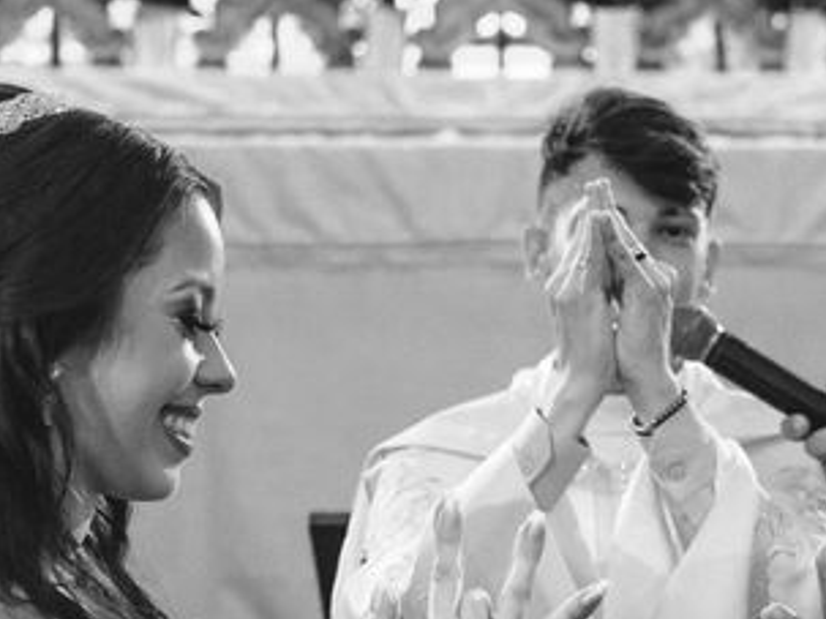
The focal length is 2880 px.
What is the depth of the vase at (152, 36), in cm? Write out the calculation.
Edges: (156, 5), (156, 68)
Physical size ≈ 16.6 cm
Size in pixels = 68 - 5 = 63 px
Distance = focal length × physical size / size in pixels = 2880 × 16.6 / 63 = 758.9 cm
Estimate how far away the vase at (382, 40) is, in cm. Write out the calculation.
Edges: (382, 6), (382, 73)
Physical size ≈ 17.8 cm
Size in pixels = 73 - 6 = 67 px
Distance = focal length × physical size / size in pixels = 2880 × 17.8 / 67 = 765.1 cm
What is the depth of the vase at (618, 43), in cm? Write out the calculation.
Edges: (615, 7), (615, 78)
Physical size ≈ 18.8 cm
Size in pixels = 78 - 7 = 71 px
Distance = focal length × physical size / size in pixels = 2880 × 18.8 / 71 = 762.6 cm
